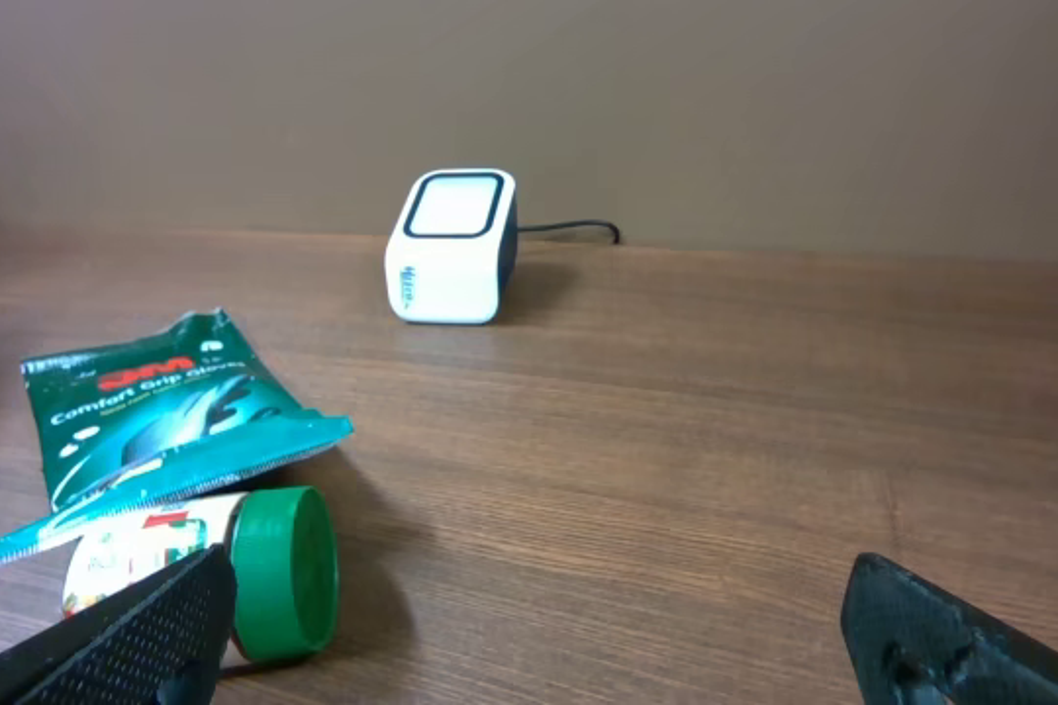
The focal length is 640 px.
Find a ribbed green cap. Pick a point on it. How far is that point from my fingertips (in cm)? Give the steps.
Where the fingertips would meet: at (537, 583), depth ≈ 9.5 cm
Ribbed green cap: at (285, 539), depth ≈ 23.8 cm
Ahead = object depth − fingertip depth = 23.8 − 9.5 = 14.3 cm
Right of the fingertips ≈ -9.5 cm
Down from the fingertips ≈ 3.6 cm
Distance = √(ahead² + right² + down²) = √(14.3² + (-9.5)² + 3.6²) = 17.5 cm
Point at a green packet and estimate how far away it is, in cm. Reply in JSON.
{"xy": [173, 420], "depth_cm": 36.1}
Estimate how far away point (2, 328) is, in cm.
55.1
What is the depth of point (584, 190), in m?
0.589
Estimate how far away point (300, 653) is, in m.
0.249
